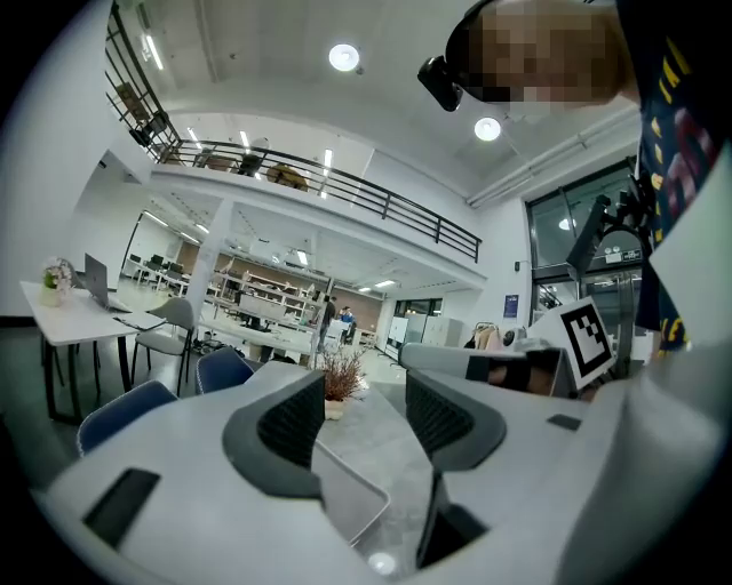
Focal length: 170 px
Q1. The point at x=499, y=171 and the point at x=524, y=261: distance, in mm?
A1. It comes to 2629 millimetres.

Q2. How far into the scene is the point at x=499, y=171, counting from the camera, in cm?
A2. Looks like 330.9 centimetres.

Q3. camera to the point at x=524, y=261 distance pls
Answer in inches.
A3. 104.4 inches from the camera.

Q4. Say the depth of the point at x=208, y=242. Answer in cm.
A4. It's 208.4 centimetres away.

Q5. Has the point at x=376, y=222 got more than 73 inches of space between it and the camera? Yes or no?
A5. yes

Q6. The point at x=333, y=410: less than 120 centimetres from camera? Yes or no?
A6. yes

